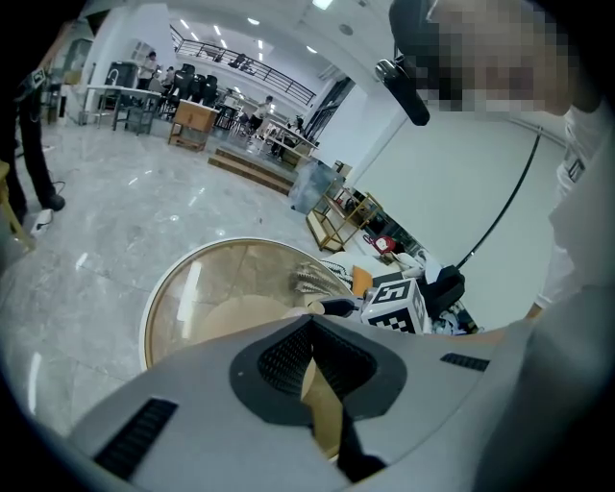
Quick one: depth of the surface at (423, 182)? 1284 mm
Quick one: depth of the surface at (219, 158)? 1866 mm
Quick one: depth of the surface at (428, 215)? 1210 mm
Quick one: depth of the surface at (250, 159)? 2242 mm
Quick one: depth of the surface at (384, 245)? 1456 mm
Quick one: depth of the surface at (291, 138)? 2979 mm
